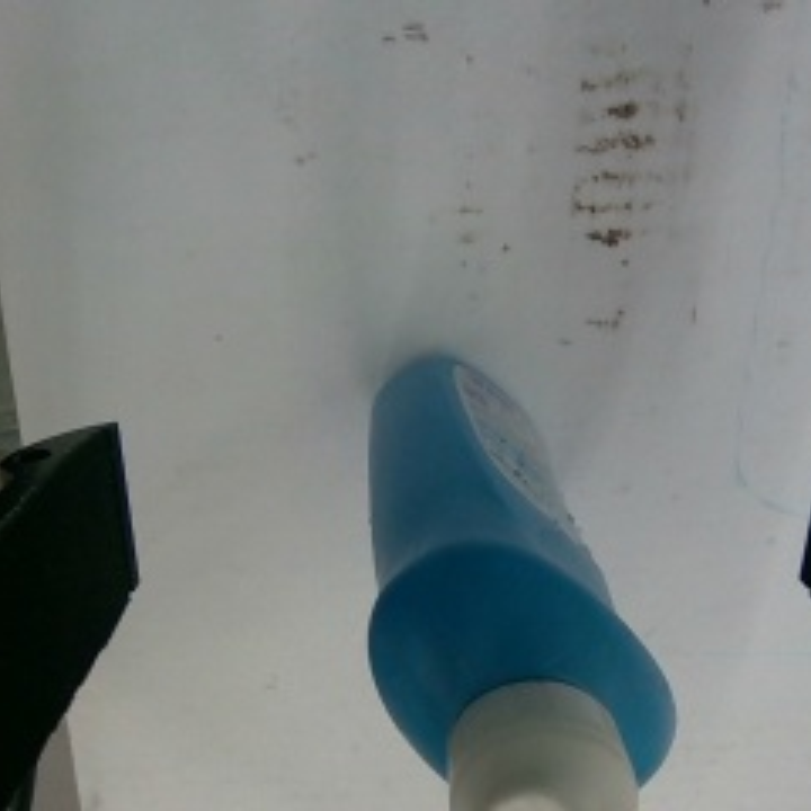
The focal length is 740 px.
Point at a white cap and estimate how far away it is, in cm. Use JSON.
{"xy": [535, 745], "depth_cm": 11.7}
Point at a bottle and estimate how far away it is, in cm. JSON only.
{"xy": [525, 694], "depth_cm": 12.6}
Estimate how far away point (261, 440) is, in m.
0.307
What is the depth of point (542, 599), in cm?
14.0
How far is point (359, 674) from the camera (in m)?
0.340
